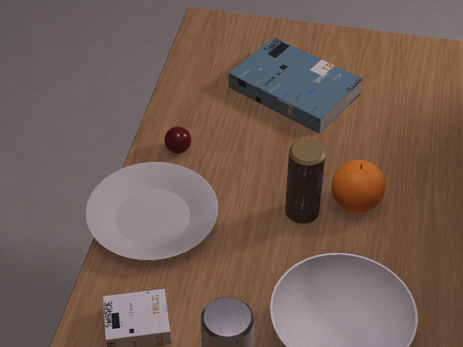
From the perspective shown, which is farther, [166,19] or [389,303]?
[166,19]

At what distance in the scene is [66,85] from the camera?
99.75 inches

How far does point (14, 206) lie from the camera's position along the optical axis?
2.210 metres

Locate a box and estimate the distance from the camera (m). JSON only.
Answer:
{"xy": [137, 319], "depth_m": 1.205}

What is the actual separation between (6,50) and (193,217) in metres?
1.482

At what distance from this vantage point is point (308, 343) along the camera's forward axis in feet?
3.967

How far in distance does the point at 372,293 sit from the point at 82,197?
1.143 meters

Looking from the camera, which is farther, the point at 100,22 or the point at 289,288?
the point at 100,22

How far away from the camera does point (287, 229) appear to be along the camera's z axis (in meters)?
1.359

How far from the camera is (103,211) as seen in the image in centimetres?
136.7

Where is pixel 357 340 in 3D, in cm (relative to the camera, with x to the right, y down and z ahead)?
(17.0, 22.6, 121.5)

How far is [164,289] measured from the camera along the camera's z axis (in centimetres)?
124.1

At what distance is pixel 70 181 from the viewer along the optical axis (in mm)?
2271

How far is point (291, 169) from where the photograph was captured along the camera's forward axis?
1.296 m

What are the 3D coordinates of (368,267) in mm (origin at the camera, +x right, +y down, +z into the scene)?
(190, 130, 1240)

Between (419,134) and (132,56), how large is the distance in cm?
130.3

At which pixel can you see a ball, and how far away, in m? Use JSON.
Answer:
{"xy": [177, 139], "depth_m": 1.441}

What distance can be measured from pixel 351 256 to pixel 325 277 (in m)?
0.048

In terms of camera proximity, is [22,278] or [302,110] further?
[22,278]
